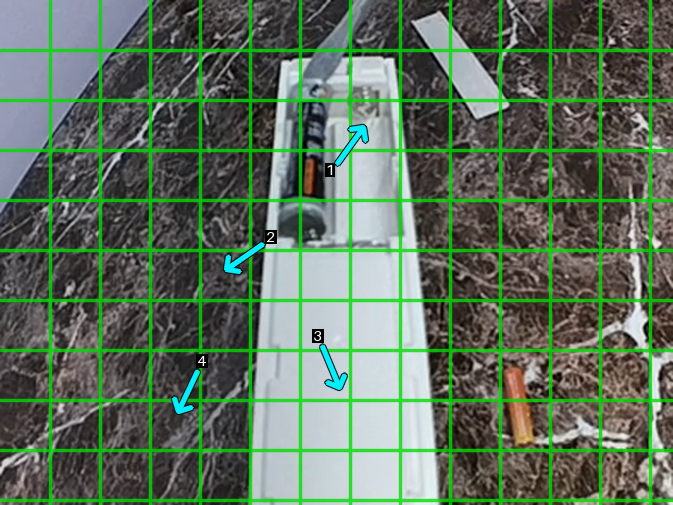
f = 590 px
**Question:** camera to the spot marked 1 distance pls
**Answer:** 5.4 in

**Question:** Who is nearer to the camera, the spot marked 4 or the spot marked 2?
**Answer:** The spot marked 4

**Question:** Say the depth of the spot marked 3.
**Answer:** 3.7 in

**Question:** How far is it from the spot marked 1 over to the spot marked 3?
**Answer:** 2.6 in

